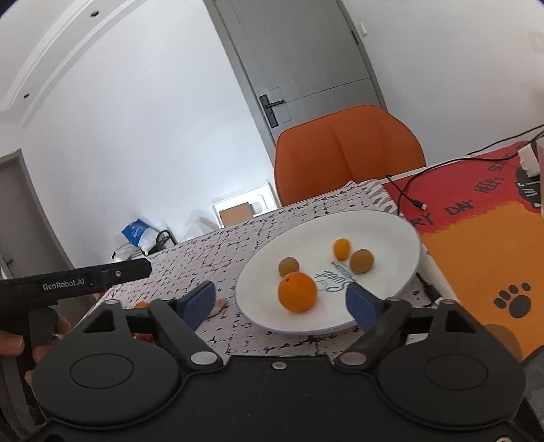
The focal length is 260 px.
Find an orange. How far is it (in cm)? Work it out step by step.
Position in the image: (297, 289)
Edge pixels: (297, 271), (297, 312)
Apparent size = 312 - 271 = 41 px
True size ≈ 4.0 cm
Depth = focal length * true size / apparent size = 260 * 4.0 / 41 = 25.4 cm
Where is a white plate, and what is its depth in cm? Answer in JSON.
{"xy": [393, 243], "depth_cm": 25.7}
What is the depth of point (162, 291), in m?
0.402
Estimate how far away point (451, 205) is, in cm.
31.7
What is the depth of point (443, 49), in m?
0.595
